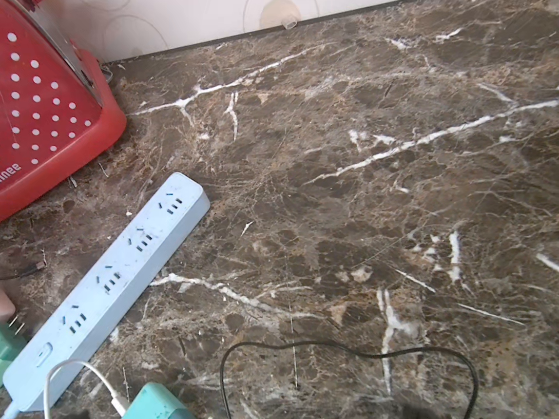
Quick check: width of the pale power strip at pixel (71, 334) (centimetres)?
4.9 cm
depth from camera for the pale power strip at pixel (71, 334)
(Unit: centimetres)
27.9 cm
